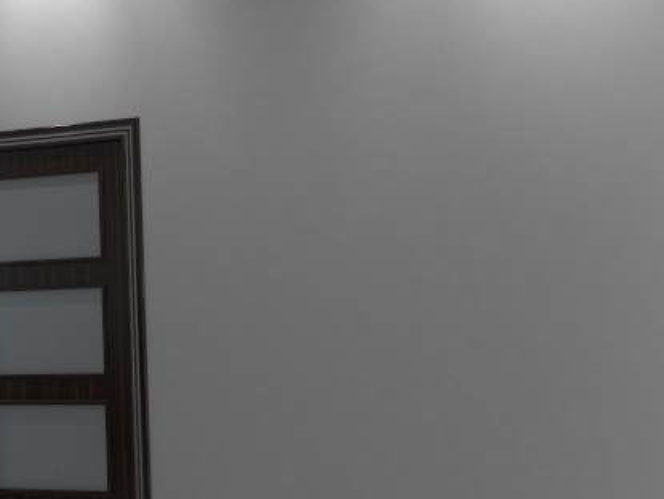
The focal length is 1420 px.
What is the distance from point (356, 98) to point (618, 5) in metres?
0.95

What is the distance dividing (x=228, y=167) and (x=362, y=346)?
0.83 m

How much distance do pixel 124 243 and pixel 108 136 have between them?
42 cm

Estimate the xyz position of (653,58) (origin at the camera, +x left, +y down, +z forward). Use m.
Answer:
(-1.03, -0.62, 4.65)

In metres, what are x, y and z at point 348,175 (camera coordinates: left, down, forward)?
(-0.05, -0.26, 5.03)

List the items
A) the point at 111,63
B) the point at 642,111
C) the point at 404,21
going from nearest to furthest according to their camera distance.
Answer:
the point at 642,111 < the point at 404,21 < the point at 111,63

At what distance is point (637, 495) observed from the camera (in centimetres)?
465

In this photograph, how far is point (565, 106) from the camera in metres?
4.75

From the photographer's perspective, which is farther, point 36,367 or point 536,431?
point 36,367

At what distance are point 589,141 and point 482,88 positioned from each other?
407 millimetres

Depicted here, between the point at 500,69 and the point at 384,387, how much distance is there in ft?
3.81

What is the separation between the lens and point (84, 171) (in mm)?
5454

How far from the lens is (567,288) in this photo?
15.5 feet

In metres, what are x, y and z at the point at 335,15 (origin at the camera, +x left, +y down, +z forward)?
(-0.01, -0.84, 5.06)

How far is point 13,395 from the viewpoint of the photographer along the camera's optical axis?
556 cm

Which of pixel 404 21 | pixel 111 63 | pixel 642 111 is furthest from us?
pixel 111 63

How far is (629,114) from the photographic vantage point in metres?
4.67

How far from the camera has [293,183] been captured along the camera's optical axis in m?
5.11

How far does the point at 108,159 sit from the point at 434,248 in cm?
136

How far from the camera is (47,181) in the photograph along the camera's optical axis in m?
5.54

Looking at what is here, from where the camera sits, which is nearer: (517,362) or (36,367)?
(517,362)

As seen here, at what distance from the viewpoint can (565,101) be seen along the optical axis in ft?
15.6
